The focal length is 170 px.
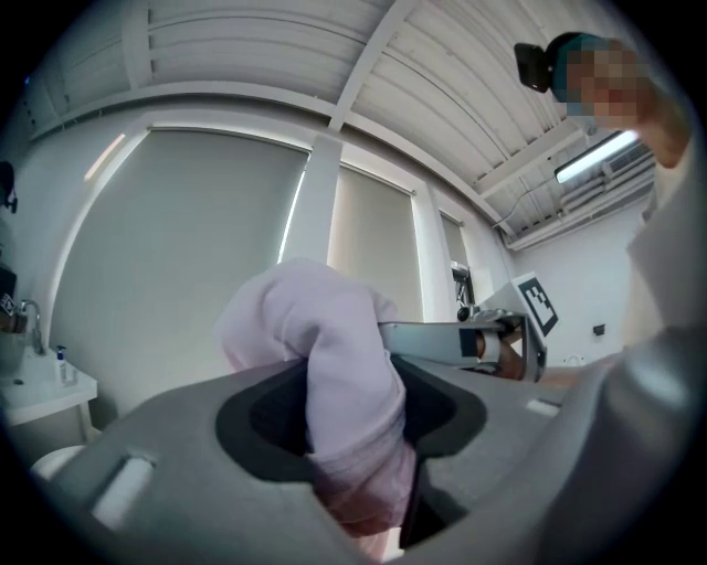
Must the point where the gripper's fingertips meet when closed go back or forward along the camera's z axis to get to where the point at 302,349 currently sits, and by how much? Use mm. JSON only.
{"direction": "back", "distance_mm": 26}

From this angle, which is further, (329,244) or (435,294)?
(435,294)

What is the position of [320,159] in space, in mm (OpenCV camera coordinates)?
(-206, -755, 945)

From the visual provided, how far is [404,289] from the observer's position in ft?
3.64

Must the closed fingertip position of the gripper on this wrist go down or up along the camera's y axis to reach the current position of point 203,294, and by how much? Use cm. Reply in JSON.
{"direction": "down", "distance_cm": 3.4}

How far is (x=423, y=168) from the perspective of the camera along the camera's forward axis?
4.827 feet

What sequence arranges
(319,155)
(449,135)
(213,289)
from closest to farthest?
(213,289) → (319,155) → (449,135)

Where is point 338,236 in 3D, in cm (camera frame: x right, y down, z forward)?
(-8.7, -23.9, 100.9)

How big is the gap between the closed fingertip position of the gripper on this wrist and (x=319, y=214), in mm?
815

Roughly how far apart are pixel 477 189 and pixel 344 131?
1.58 meters

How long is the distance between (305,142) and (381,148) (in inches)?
25.79

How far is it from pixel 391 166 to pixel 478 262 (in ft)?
4.45

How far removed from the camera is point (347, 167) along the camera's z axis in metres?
1.23

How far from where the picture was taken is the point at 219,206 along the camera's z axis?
0.74 meters

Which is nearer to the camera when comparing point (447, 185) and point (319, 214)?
point (319, 214)

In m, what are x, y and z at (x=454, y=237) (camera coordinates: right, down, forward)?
(1.154, -0.425, 1.691)

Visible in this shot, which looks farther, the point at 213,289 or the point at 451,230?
the point at 451,230

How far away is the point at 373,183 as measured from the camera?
4.336 ft

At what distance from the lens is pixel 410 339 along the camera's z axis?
10.1 centimetres

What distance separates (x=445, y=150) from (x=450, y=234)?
34.70 inches

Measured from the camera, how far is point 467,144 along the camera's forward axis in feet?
3.81

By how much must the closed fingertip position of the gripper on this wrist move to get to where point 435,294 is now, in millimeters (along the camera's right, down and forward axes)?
(567, 78, 967)

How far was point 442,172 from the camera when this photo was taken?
134.0cm

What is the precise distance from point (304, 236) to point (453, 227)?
1.77 meters

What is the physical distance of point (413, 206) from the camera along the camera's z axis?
1.45 m

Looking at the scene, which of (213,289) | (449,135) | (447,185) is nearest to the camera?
(213,289)

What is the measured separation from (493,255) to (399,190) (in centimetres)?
137.6
